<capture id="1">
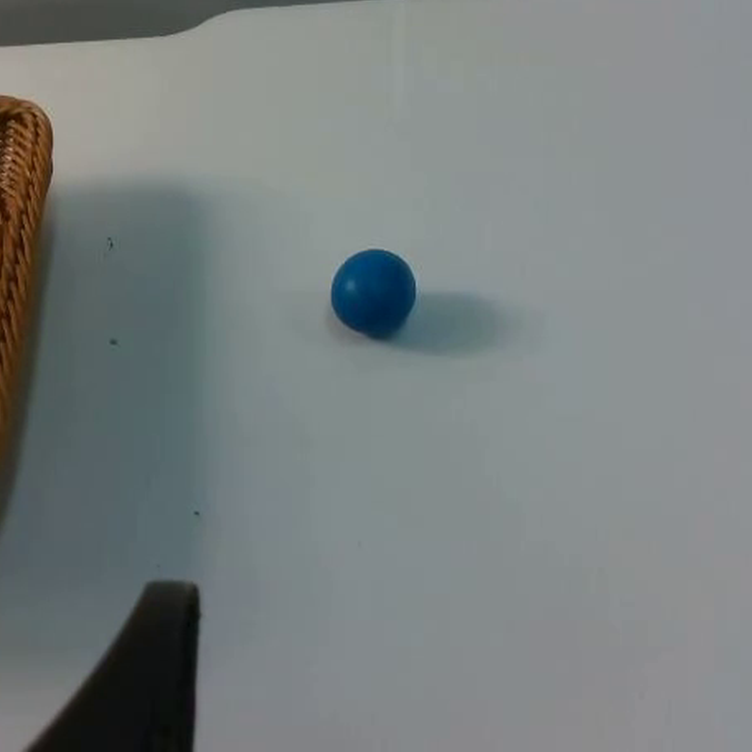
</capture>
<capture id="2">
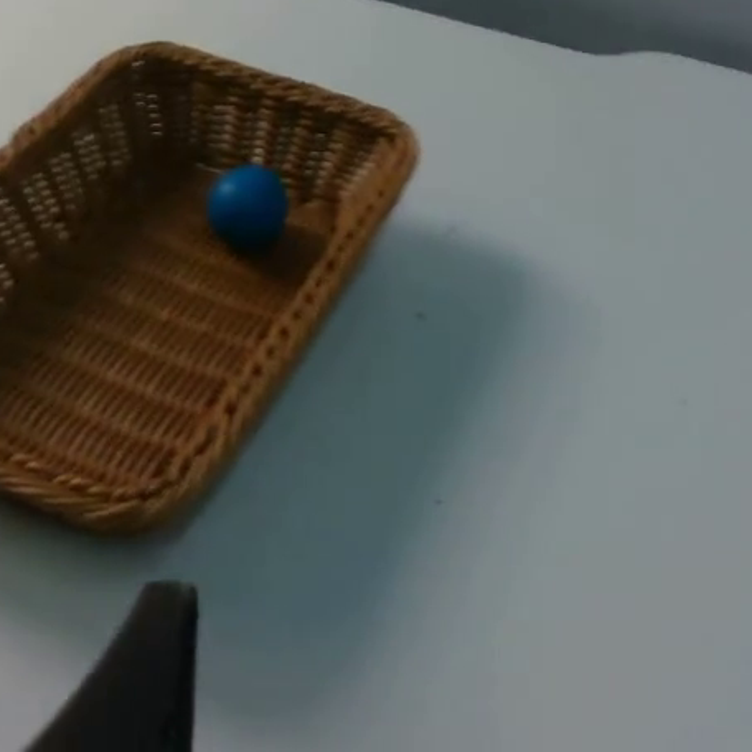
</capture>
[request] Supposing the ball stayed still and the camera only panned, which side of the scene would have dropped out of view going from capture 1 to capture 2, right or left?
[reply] left
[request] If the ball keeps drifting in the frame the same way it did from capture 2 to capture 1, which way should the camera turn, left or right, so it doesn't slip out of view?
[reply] right
